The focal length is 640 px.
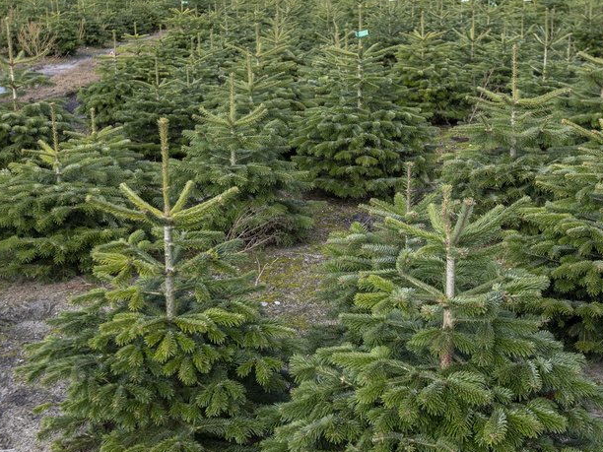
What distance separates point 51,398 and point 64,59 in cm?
1873

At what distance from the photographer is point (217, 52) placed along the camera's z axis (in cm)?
1082

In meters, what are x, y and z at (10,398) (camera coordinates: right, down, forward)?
(-1.79, 1.06, 4.09)

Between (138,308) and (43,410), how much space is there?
3.47 ft

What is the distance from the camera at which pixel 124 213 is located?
10.8 ft

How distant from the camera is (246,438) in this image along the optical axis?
10.7 feet

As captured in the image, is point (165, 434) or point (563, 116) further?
point (563, 116)

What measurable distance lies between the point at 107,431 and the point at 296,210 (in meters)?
3.32

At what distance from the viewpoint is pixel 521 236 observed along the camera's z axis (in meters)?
4.32

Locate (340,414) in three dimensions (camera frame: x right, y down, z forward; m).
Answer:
(0.18, 0.84, 2.89)

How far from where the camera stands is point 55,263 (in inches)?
223

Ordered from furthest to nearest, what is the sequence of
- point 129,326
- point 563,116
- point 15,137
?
point 15,137
point 563,116
point 129,326

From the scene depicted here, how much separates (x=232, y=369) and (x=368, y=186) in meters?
3.89

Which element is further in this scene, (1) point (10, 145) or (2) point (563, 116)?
(1) point (10, 145)

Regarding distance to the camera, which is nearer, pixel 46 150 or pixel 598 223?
pixel 598 223

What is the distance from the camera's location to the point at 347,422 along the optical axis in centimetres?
284

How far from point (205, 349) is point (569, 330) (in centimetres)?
253

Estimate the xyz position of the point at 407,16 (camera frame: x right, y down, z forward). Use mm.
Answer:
(2373, -4693, 14202)

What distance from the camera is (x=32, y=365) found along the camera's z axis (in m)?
3.31

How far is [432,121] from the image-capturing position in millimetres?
10731

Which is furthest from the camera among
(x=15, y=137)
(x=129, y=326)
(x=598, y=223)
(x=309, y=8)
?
(x=309, y=8)

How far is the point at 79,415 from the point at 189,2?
26.3 meters

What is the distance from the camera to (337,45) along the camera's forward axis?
8.12m
